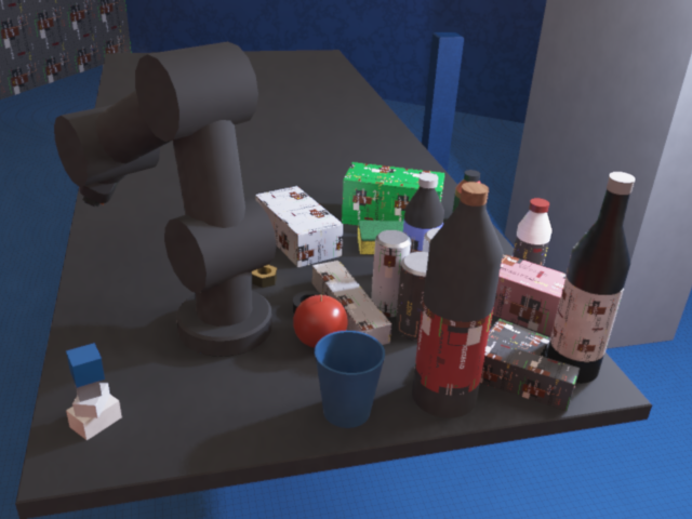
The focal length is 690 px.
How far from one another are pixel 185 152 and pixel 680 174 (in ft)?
5.430

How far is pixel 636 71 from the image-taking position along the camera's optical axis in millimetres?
2061

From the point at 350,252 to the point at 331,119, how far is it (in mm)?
715

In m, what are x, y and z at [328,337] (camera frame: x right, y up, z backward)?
(-0.023, -0.100, -0.888)

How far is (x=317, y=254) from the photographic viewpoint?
122.6cm

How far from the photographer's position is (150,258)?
122.2cm

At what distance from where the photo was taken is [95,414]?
84.2 centimetres

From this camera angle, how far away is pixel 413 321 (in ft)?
3.375

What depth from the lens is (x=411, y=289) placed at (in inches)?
39.52

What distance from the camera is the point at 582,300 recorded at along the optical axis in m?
0.916

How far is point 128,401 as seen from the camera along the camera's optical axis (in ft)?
2.993

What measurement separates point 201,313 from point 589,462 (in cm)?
134.3

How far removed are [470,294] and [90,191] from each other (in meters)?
0.681

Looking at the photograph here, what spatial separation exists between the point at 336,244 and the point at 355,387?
1.440ft

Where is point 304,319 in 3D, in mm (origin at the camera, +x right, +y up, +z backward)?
(-59, -85, -988)

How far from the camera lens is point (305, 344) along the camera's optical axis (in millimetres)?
1032

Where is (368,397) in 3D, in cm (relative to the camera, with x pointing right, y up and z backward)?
(2.8, -17.2, -86.4)

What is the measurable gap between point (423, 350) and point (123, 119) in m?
0.506
